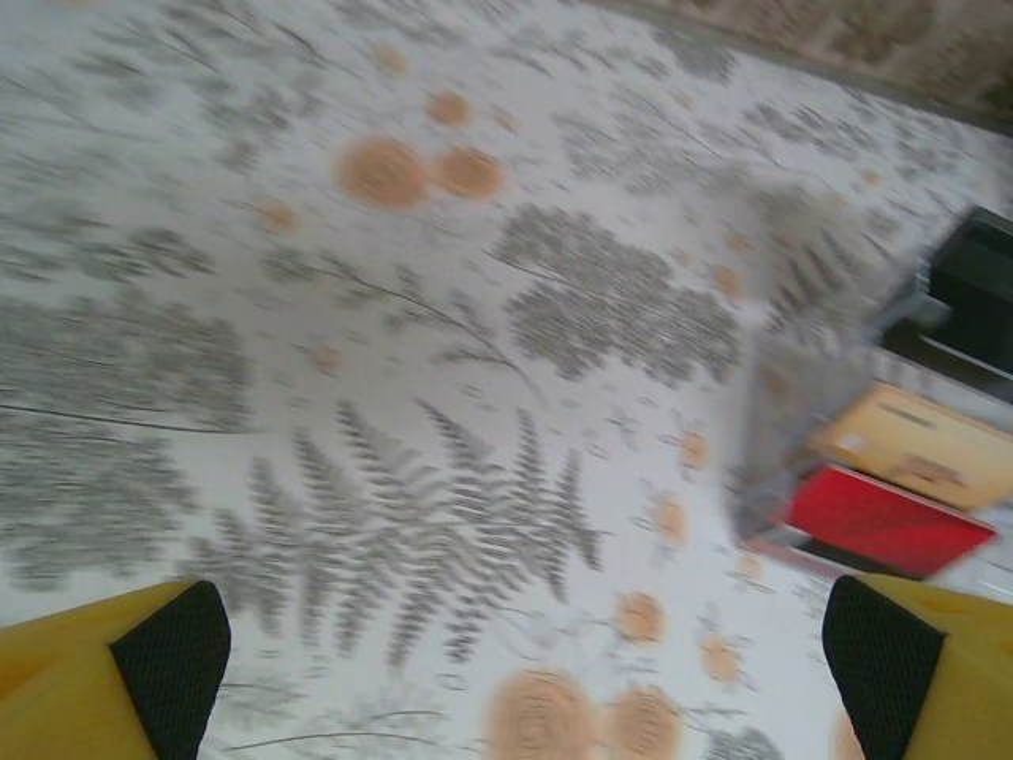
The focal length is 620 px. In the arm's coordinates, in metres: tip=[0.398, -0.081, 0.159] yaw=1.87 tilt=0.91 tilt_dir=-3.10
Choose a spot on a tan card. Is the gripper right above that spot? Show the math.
Tan card: pixel (918, 445)
Going straight down, the gripper lands at: (403, 633)
Error right in the image ≈ 0.193 m
Error up in the image ≈ 0.066 m
Image right, in the arm's axes = (cos(yaw), sin(yaw)) = (cos(1.87), sin(1.87)) = (-0.295, 0.956)
Image up, in the arm's axes = (-sin(yaw), cos(yaw)) = (-0.956, -0.295)
Move = error right × image right + error up × image up = 0.193 × (-0.295, 0.956) + 0.066 × (-0.956, -0.295) = (-0.120, 0.165) m
Goal = tip + move = (0.398, -0.081) + (-0.120, 0.165) = (0.278, 0.084) m
Length of the move = √((-0.120)² + 0.165²) = 0.204 m
Lined up (within 0.02 m)? 0.204 ≥ 0.02, so no
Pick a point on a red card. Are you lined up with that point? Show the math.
Red card: pixel (885, 520)
Going straight down, the gripper lands at: (403, 633)
Error right in the image ≈ 0.190 m
Error up in the image ≈ 0.041 m
Image right, in the arm's axes = (cos(yaw), sin(yaw)) = (cos(1.87), sin(1.87)) = (-0.295, 0.956)
Image up, in the arm's axes = (-sin(yaw), cos(yaw)) = (-0.956, -0.295)
Move = error right × image right + error up × image up = 0.190 × (-0.295, 0.956) + 0.041 × (-0.956, -0.295) = (-0.095, 0.170) m
Goal = tip + move = (0.398, -0.081) + (-0.095, 0.170) = (0.303, 0.089) m
Length of the move = √((-0.095)² + 0.170²) = 0.195 m
Lined up (within 0.02 m)? 0.195 ≥ 0.02, so no
